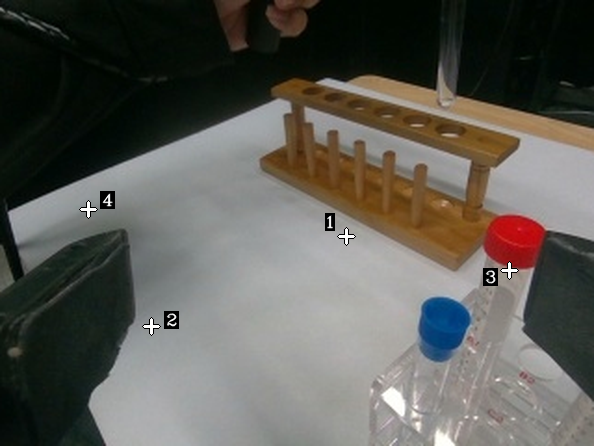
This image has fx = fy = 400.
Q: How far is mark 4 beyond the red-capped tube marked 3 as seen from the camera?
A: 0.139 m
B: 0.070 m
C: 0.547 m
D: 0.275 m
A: D
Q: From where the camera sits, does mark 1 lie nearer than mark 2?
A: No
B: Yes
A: A
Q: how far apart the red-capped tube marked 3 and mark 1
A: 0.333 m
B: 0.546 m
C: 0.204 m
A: C
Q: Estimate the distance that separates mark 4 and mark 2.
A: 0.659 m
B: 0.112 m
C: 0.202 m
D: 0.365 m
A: C
